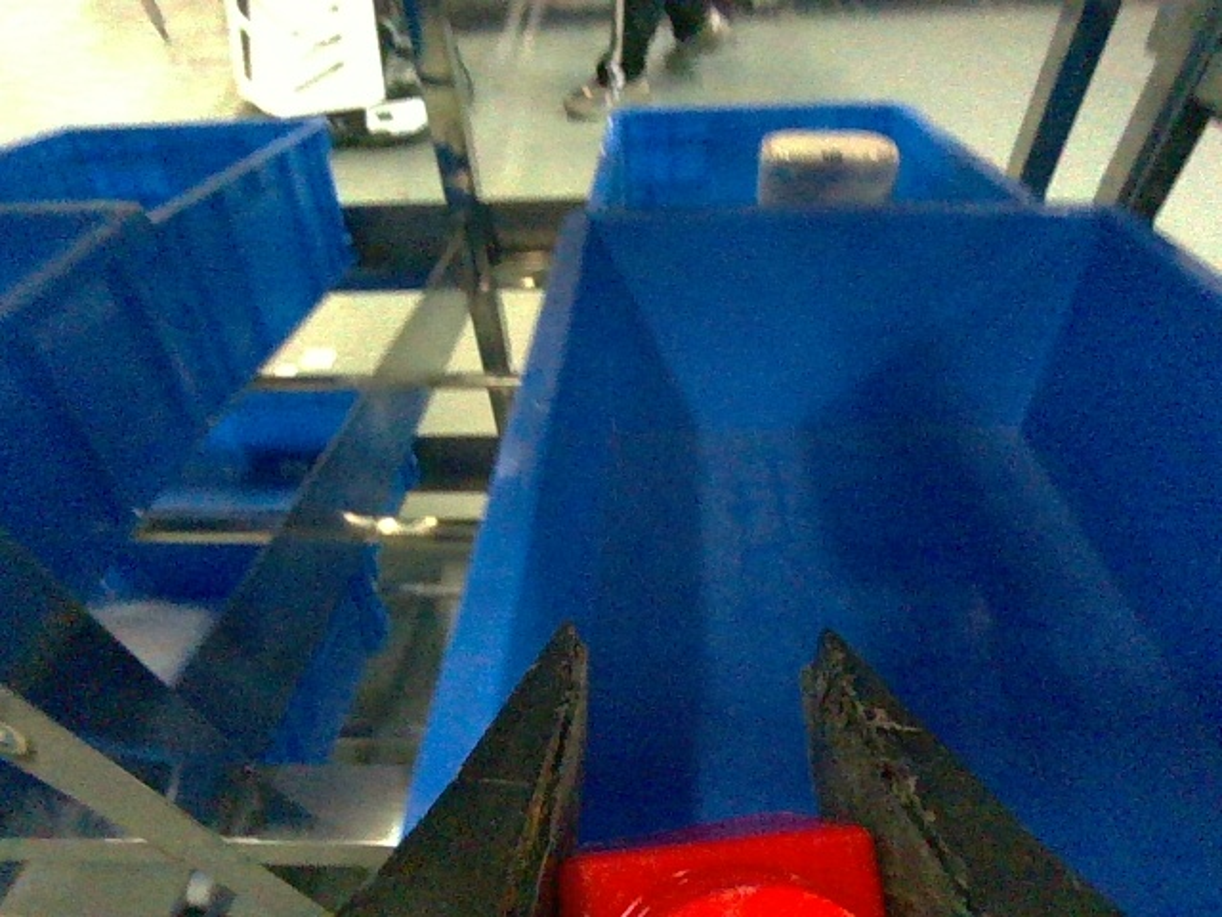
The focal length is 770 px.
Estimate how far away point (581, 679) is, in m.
0.09
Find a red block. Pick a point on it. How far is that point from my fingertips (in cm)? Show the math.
Where the fingertips would meet: at (690, 645), depth ≈ 10.1 cm
Red block: at (722, 870), depth ≈ 7.1 cm
Ahead = object depth − fingertip depth = 7.1 − 10.1 = -3.0 cm
Right of the fingertips ≈ 0.0 cm
Down from the fingertips ≈ 1.4 cm
Total distance = √(ahead² + right² + down²) = √((-3.0)² + 0.0² + 1.4²) = 3.3 cm
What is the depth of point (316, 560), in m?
0.51
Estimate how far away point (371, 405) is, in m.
0.61
